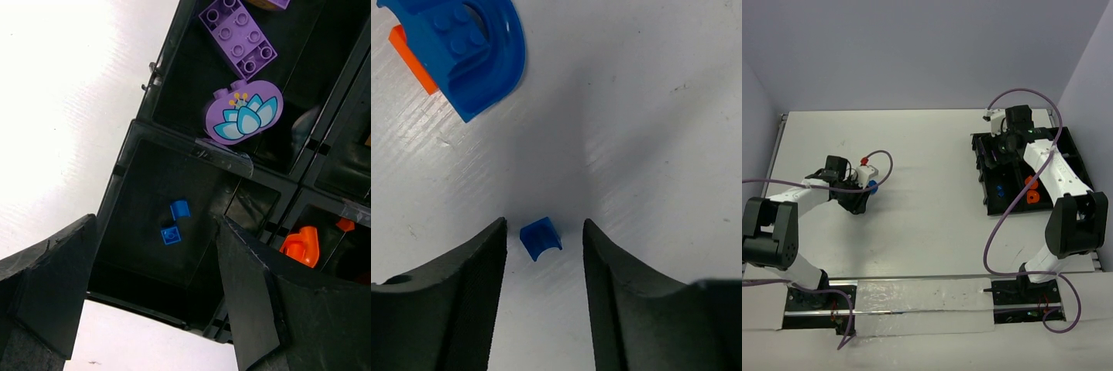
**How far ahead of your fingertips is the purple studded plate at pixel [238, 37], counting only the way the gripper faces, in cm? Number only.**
15.8

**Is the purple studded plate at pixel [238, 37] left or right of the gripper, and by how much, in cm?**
6.1 right

